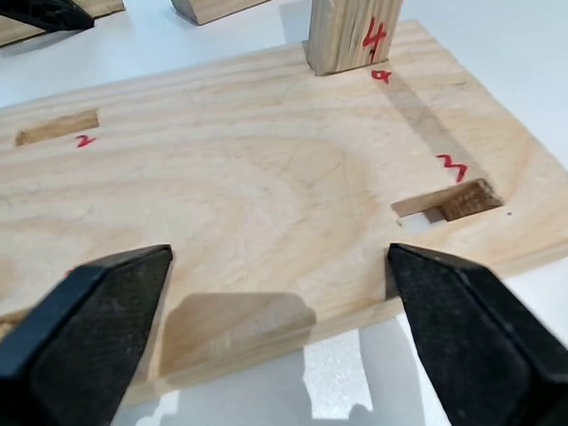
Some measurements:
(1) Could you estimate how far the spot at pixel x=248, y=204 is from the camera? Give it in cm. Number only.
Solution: 10.7
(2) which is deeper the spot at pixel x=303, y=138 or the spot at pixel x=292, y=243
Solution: spot at pixel x=303, y=138
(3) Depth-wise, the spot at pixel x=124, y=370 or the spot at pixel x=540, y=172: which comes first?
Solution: spot at pixel x=124, y=370
